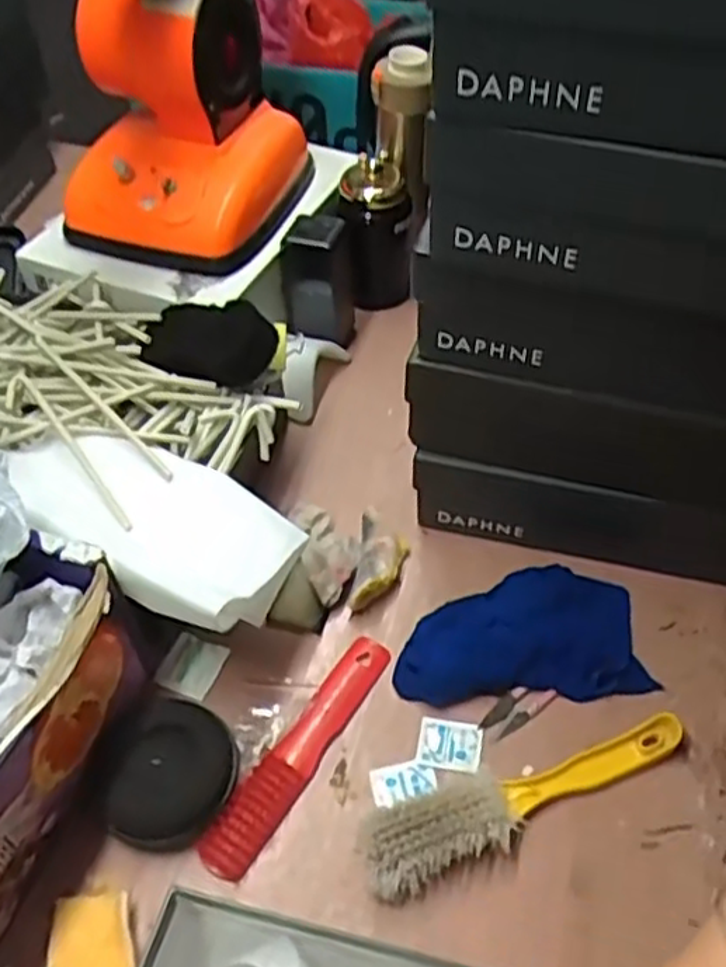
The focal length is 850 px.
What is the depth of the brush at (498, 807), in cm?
57.0
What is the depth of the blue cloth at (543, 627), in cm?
64.9
